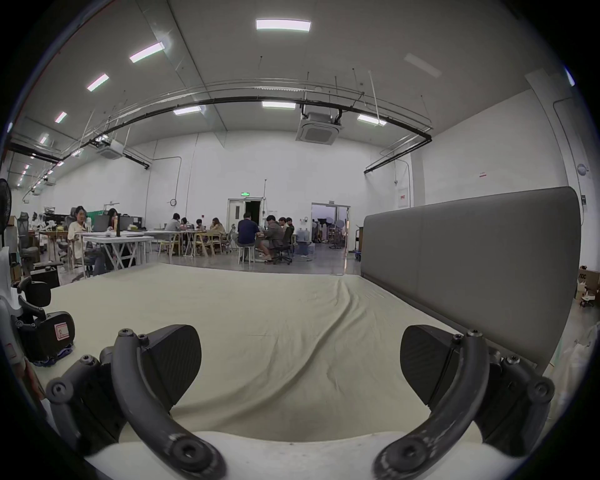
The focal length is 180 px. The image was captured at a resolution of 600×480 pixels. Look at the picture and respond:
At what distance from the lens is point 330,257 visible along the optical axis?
6.172m

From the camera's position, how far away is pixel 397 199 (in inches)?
302.45

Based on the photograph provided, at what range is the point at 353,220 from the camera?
7687mm

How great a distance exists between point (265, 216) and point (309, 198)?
78.17 inches

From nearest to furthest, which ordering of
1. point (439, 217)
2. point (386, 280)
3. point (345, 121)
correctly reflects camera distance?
1. point (439, 217)
2. point (386, 280)
3. point (345, 121)

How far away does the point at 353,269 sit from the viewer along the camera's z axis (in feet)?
14.315

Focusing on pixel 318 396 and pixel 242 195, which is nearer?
pixel 318 396

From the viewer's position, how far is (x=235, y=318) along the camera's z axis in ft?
2.058

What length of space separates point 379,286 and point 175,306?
3.977ft

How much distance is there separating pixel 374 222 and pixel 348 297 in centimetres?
65.1

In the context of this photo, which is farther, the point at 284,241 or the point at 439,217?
the point at 284,241

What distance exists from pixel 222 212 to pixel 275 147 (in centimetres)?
363.5

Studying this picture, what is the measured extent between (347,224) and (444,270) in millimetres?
7306

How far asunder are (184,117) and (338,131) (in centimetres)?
624.7

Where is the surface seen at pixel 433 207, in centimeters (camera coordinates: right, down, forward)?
(62.2, -15.1, 66.8)

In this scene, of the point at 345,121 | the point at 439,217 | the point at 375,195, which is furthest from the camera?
the point at 375,195

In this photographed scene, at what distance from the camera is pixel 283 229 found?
4570mm

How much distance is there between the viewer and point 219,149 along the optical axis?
263.98 inches

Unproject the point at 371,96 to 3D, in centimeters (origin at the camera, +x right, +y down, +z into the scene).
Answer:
(226.3, -453.5, 407.9)

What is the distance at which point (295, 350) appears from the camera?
457 mm

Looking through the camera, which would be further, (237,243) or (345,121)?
(345,121)

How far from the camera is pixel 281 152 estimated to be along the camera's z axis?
7101 mm

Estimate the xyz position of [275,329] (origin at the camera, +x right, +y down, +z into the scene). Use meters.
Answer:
(-0.088, 0.317, 0.576)
